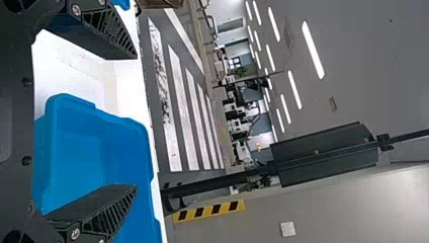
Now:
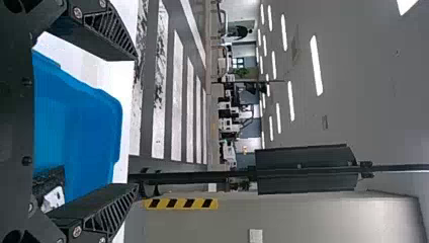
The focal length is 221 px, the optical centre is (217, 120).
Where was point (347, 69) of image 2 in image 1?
[344, 47]
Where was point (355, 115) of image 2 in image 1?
[362, 91]
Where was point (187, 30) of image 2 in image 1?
[180, 42]
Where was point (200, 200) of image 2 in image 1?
[226, 204]
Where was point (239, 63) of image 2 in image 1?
[235, 63]
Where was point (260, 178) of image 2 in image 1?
[281, 171]
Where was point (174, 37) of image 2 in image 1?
[169, 52]
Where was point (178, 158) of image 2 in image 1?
[196, 167]
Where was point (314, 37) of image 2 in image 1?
[305, 23]
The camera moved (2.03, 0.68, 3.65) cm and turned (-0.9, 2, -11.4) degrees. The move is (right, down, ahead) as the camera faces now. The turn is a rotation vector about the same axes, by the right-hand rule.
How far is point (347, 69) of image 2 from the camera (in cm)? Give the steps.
Match in image 1: (344, 47)
Lens distortion: small
Without the rotation = (344, 47) rotated by (0.9, -2, 11.4) degrees = (346, 70)
Parallax in x = 346 - 347 = -1 px, too small to triangulate
Depth by eye ~ 334.4 cm
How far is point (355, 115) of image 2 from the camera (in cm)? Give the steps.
Match in image 1: (362, 91)
Lens distortion: small
Without the rotation = (362, 91) rotated by (0.9, -2, 11.4) degrees = (355, 116)
Parallax in y = 116 - 115 = 1 px, too small to triangulate
Depth by eye ~ 317.4 cm
